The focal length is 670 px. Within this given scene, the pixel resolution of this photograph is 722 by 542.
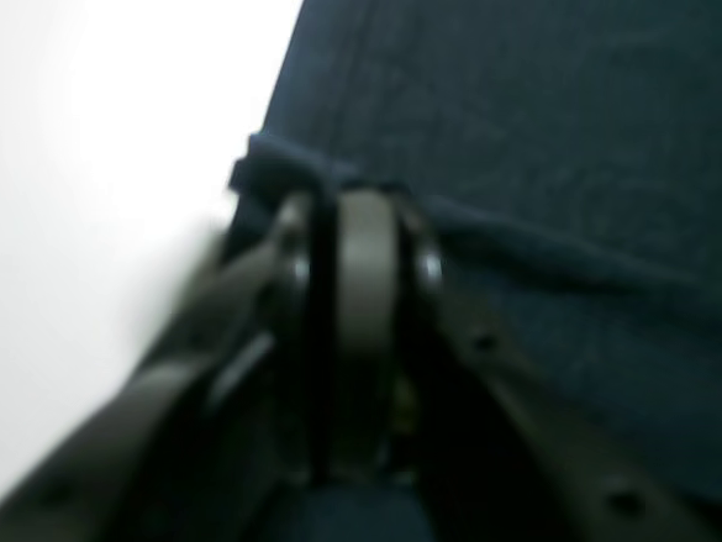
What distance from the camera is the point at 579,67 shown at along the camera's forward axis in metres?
0.234

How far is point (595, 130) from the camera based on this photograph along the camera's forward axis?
0.758 ft

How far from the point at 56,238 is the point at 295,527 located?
96 mm

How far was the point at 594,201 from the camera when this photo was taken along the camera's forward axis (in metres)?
0.225

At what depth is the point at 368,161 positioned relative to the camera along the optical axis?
200 mm

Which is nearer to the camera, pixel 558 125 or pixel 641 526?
pixel 641 526

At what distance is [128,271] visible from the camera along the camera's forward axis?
171mm

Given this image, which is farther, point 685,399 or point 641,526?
point 685,399

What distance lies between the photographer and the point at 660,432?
0.707 feet

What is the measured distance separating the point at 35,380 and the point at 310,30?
0.125 m

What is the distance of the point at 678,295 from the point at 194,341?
0.193m

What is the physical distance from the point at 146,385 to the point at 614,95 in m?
0.209

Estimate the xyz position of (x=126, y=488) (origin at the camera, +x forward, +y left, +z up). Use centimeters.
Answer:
(6.1, 2.2, -2.0)

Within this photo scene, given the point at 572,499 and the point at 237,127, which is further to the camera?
the point at 237,127

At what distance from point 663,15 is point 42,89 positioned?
0.702ft

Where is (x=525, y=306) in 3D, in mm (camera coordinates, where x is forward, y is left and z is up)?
(208, -50, -11)

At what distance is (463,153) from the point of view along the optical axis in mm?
212

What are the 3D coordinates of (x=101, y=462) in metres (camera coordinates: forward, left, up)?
(0.064, 0.025, -0.019)

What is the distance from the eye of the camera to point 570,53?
9.21 inches

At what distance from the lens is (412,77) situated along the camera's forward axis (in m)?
0.211

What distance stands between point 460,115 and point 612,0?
0.267ft
